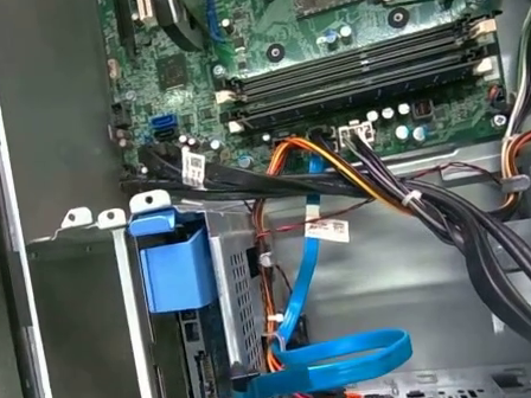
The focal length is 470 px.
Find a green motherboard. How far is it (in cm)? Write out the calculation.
Pixel: (280, 50)
Edges: (108, 66), (499, 66)
Size in pixels = 499 - 108 = 391 px
Physical size ~ 24.9 cm
Depth = focal length * physical size / size in pixels = 470 * 24.9 / 391 = 29.9 cm
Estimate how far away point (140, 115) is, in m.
0.337
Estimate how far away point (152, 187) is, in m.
0.284
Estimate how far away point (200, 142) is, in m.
0.323
